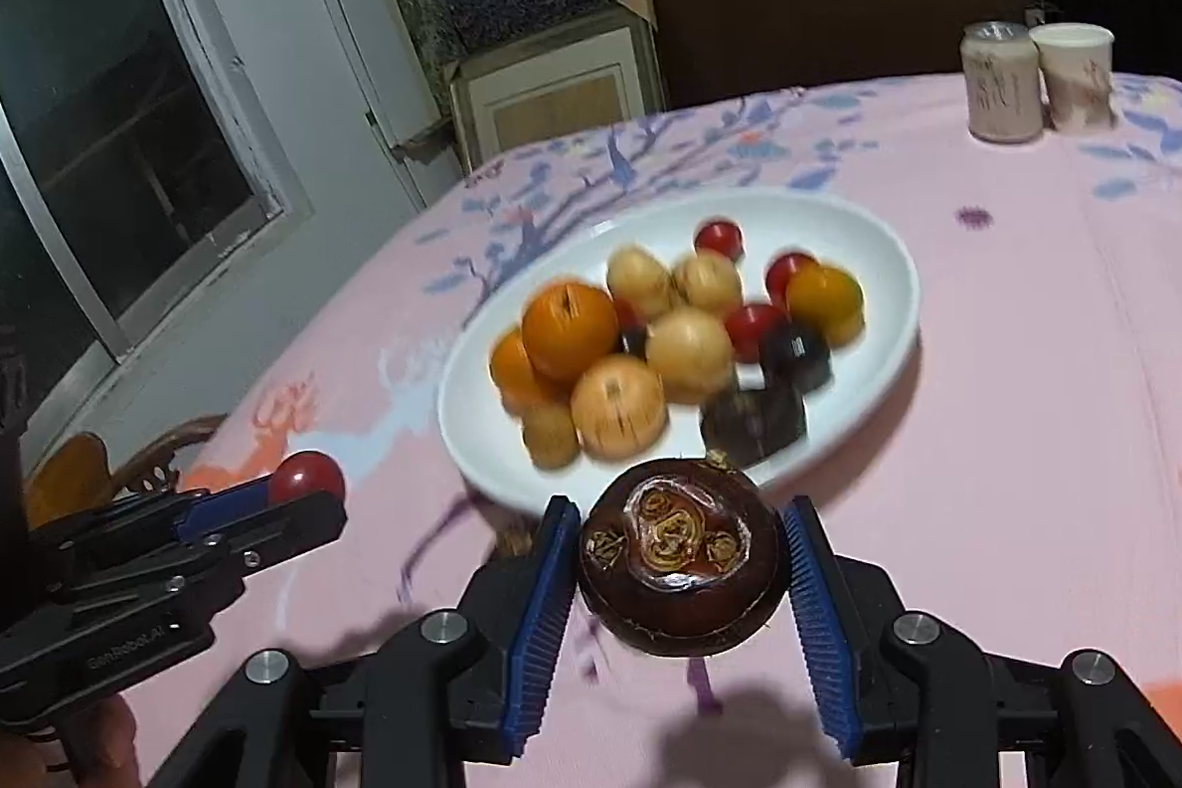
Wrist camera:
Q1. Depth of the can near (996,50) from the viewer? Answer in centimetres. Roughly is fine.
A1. 38

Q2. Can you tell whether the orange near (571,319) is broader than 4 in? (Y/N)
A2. N.

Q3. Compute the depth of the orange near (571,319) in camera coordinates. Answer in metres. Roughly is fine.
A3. 0.27

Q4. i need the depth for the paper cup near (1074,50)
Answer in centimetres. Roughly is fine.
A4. 36

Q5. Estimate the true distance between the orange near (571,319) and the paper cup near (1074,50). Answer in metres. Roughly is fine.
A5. 0.42

